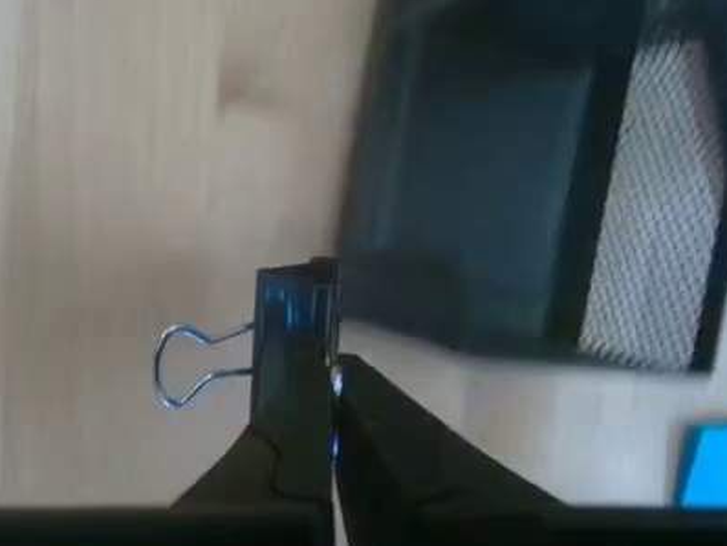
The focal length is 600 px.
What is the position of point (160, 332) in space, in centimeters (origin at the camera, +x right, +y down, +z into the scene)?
(-5.4, 1.6, 15.1)

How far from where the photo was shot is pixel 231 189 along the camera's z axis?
0.519 ft

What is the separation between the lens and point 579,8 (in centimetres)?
22.3

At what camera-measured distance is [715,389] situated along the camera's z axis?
29.4 cm

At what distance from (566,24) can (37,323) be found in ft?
0.65

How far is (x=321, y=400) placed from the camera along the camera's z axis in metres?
0.08

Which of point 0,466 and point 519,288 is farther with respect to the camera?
point 519,288

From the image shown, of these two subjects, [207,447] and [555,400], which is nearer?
[207,447]

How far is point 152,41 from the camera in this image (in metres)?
0.14

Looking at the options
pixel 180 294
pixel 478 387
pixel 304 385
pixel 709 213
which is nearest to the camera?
pixel 304 385

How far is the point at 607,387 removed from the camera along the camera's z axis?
0.826 feet

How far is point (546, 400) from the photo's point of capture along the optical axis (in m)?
0.23

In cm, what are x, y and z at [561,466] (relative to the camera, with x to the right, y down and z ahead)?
(7.6, 7.5, 24.1)

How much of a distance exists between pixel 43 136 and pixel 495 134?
0.465ft

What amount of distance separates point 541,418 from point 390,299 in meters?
0.09

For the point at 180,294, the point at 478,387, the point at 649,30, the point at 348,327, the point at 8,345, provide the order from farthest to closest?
the point at 649,30 → the point at 478,387 → the point at 348,327 → the point at 180,294 → the point at 8,345

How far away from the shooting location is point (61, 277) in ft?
0.45

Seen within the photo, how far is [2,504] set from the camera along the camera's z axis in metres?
0.13

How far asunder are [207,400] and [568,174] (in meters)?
0.15

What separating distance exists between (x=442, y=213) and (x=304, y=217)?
0.165ft

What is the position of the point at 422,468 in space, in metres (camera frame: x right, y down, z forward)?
(0.006, 0.021, 0.066)

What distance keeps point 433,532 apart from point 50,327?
0.368ft

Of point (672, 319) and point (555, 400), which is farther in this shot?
point (672, 319)
